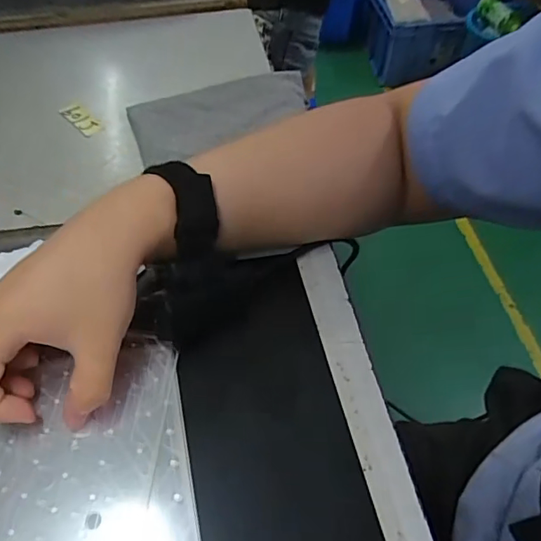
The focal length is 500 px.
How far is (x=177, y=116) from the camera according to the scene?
47.7cm

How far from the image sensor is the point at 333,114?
0.36m

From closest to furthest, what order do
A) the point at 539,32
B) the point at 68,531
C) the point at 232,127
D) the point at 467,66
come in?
the point at 68,531 < the point at 539,32 < the point at 467,66 < the point at 232,127

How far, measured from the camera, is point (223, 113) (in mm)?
486

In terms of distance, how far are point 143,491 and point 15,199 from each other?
0.916 feet

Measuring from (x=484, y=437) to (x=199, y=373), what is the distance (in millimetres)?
375

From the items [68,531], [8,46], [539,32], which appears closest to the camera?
[68,531]

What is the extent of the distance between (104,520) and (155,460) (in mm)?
40

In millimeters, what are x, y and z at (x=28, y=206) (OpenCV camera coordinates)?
(-206, -54, 402)

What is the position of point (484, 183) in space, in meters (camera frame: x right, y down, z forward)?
(0.121, -0.049, 0.326)

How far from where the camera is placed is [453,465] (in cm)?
55.2

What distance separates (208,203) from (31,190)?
211mm

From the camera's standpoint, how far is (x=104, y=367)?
0.855 feet

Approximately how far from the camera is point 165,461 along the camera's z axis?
0.27 m

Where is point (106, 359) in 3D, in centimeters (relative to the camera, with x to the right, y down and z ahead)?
(-9.0, 4.9, 26.1)

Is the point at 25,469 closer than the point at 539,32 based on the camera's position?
Yes

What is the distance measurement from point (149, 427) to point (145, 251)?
0.10 meters

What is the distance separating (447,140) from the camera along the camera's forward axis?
340mm

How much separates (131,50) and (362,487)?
1.786 feet

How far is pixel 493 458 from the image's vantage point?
0.47m

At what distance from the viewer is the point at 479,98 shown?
318 millimetres

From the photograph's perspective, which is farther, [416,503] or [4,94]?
[4,94]

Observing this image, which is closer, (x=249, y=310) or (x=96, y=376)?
(x=96, y=376)
